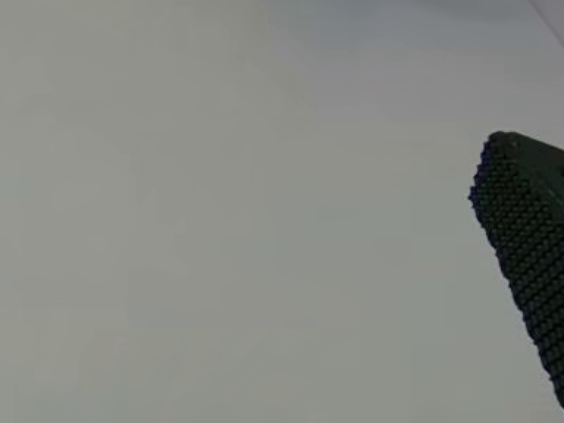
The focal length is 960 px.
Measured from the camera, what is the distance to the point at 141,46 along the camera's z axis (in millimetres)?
423

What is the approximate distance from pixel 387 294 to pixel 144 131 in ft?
0.365

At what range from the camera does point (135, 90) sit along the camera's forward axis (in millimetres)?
394

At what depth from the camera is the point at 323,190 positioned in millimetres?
374

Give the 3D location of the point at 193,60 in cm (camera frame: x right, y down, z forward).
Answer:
(-4.0, -6.6, 42.5)

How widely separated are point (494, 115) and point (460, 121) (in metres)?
0.020

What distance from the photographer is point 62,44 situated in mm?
410

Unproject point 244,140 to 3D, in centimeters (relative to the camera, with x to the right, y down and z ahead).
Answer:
(-1.6, -2.8, 38.7)

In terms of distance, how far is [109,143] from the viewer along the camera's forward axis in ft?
1.188

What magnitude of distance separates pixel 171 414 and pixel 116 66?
7.28 inches

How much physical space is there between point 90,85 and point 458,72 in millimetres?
179

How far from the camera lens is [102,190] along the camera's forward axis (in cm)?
33.9

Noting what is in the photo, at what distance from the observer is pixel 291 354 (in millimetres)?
302

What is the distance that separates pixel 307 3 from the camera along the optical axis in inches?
19.51

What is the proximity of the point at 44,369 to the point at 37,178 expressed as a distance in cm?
8.9

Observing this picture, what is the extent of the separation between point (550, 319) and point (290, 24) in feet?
1.228

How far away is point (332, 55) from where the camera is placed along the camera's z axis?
0.459 meters

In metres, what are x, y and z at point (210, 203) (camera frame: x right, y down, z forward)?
(-0.027, -0.003, 0.349)
